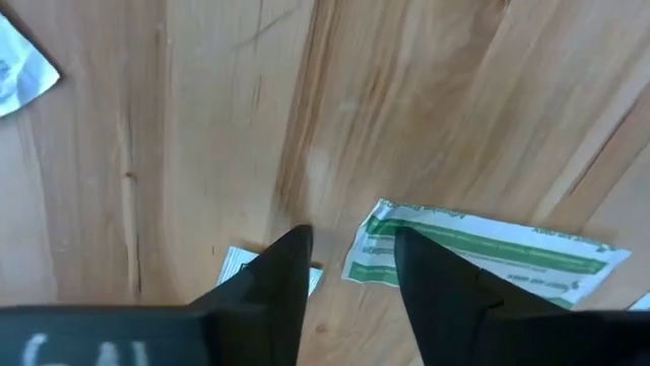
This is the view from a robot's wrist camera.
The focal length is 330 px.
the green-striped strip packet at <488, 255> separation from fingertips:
4.1 cm
